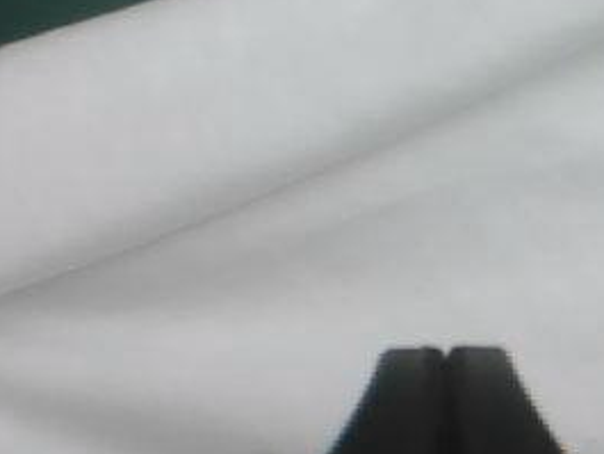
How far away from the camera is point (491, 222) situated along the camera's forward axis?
232mm

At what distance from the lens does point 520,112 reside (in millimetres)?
233

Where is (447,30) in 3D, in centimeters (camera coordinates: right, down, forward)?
(2.9, -4.0, 22.6)

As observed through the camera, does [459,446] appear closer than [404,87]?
Yes

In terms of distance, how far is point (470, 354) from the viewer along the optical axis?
113mm

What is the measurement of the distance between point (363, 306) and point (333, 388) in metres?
0.018

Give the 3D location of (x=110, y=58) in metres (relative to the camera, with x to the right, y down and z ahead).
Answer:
(-0.038, -0.034, 0.233)

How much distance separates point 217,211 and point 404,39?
0.052m

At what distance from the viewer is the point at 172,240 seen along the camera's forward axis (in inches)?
9.28

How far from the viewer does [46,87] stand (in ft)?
0.766

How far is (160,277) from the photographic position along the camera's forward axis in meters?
0.236

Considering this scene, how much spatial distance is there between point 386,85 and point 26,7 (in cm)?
8.0

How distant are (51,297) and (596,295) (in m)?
0.111

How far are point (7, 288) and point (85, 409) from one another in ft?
0.094

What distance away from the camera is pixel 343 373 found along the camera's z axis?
0.234m

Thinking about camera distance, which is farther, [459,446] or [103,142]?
[103,142]

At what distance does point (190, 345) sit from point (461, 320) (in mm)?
55

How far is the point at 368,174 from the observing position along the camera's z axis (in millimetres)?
234

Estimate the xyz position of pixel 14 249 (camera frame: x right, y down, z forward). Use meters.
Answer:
(-0.056, 0.004, 0.232)

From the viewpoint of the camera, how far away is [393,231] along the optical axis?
233 mm
